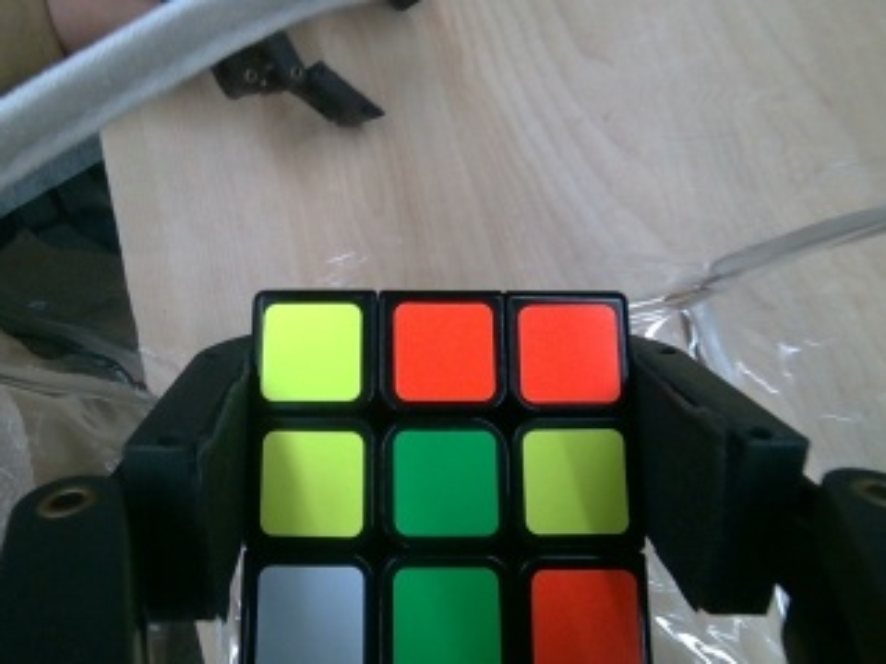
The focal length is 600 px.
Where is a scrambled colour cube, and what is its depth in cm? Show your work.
Location: (447, 471)
Opposite edges: (253, 477), (635, 477)
Size in the image = 635 − 253 = 382 px
True size ≈ 5.5 cm
Distance from the camera = focal length × true size ÷ size in the image = 600 × 5.5 ÷ 382 = 8.6 cm
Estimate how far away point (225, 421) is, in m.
0.077
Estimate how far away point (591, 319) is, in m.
0.091
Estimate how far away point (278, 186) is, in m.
0.296
